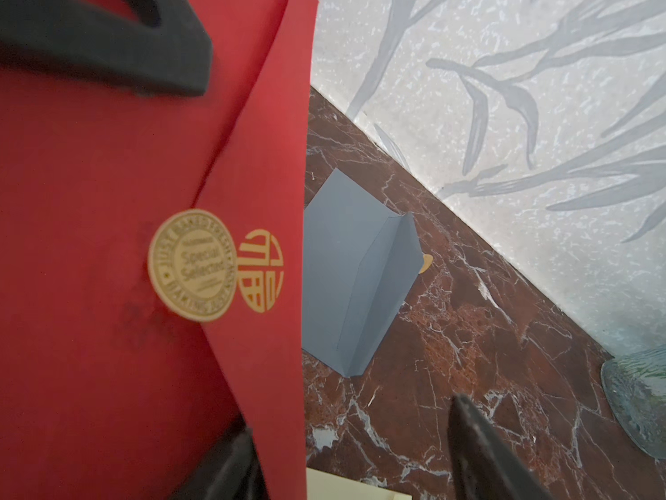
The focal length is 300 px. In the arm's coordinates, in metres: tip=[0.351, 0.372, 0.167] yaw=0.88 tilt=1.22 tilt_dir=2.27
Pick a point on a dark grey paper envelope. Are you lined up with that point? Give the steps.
Dark grey paper envelope: pixel (362, 262)
Where the gripper would land if lowered vertically: (253, 461)
Error right in the image ~ 0.081 m
Error up in the image ~ 0.176 m
Image right, in the arm's axes = (cos(yaw), sin(yaw)) = (cos(0.88), sin(0.88)) = (0.637, 0.771)
Image up, in the arm's axes = (-sin(yaw), cos(yaw)) = (-0.771, 0.637)
Move = error right * image right + error up * image up = 0.081 * (0.637, 0.771) + 0.176 * (-0.771, 0.637) = (-0.084, 0.175) m
New position = tip + move = (0.351, 0.372) + (-0.084, 0.175) = (0.267, 0.547) m
Distance to move = sqrt((-0.084)**2 + 0.175**2) = 0.194 m
Lined up (within 0.02 m)? 0.194 >= 0.02, so no
